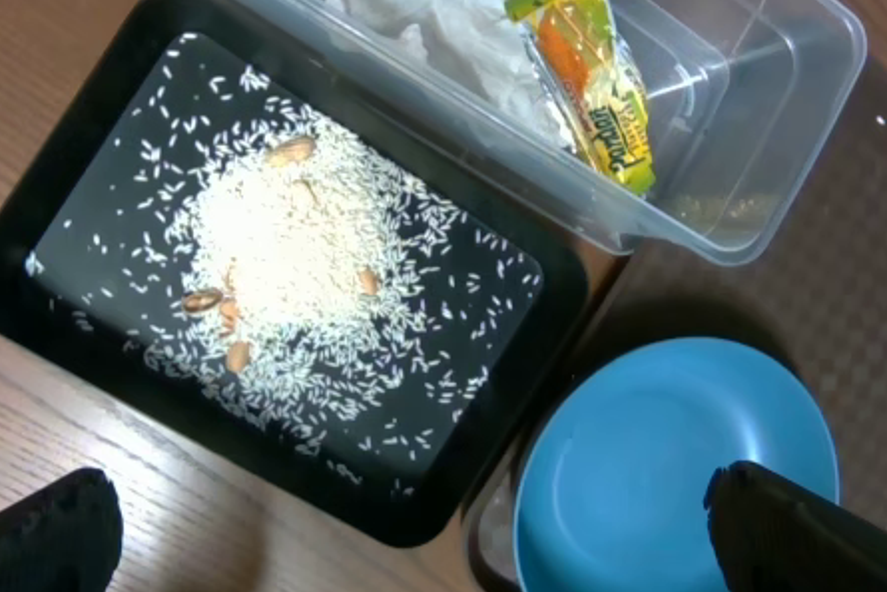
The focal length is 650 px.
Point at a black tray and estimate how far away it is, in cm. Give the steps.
Location: (30, 309)
Edge pixels: (52, 133), (526, 400)
Size in pixels = √((526 − 52)² + (400 − 133)²) = 544 px
True size ≈ 29.4 cm
Distance = focal length × true size ÷ size in pixels = 650 × 29.4 ÷ 544 = 35.1 cm
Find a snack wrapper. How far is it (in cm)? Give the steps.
Location: (561, 12)
Edge pixels: (557, 101), (637, 72)
Size in pixels = √((637 − 557)² + (101 − 72)²) = 85 px
True size ≈ 4.7 cm
Distance = focal length × true size ÷ size in pixels = 650 × 4.7 ÷ 85 = 35.9 cm
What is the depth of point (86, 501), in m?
0.087
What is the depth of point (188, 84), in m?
0.341
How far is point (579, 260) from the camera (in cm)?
38.6
